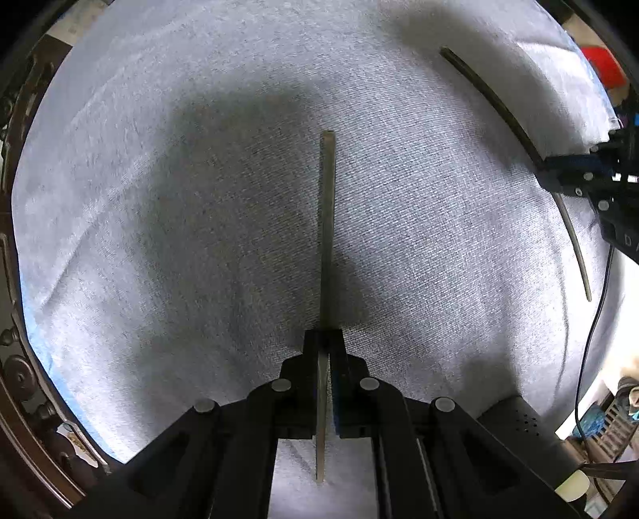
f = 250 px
Query: Let me know the depth of point (246, 322).
[1] 0.12 meters
[2] 0.07 meters
Result: 1
Query: Point (512, 219) — depth?
[1] 0.11 meters
[2] 0.18 meters
Result: 1
Query: Would point (334, 96) be more than 0.059 meters from the camera in this shot?
[1] Yes
[2] No
Result: 1
Query: Please tell me the depth of point (213, 114) as seen from the camera.
[1] 0.11 meters
[2] 0.06 meters
Result: 1
Query: Tell me the distance from the viewpoint to point (148, 214).
[1] 0.11 meters
[2] 0.05 meters
[3] 0.02 meters
Result: 1
Query: What's the camera's distance to point (298, 92)?
[1] 0.10 meters
[2] 0.30 meters
[3] 0.50 meters
[4] 0.17 meters
Result: 1
